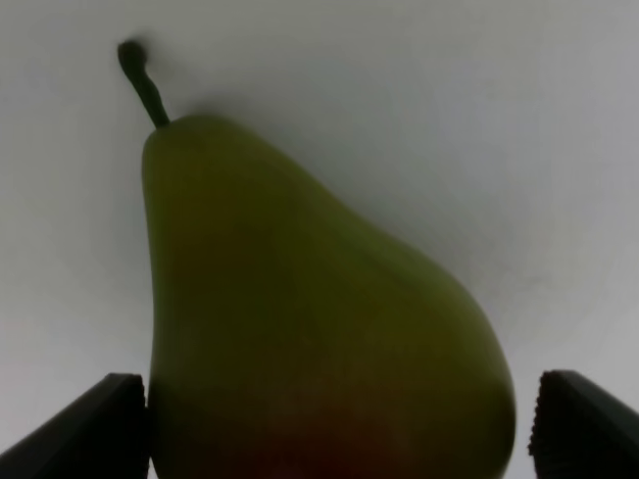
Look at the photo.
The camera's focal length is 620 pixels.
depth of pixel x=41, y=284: 152 mm.
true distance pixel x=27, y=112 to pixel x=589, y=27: 126 mm.
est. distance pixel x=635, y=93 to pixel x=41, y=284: 146 mm.
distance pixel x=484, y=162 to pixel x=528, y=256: 26 mm.
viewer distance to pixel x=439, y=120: 142 mm.
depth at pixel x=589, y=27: 136 mm.
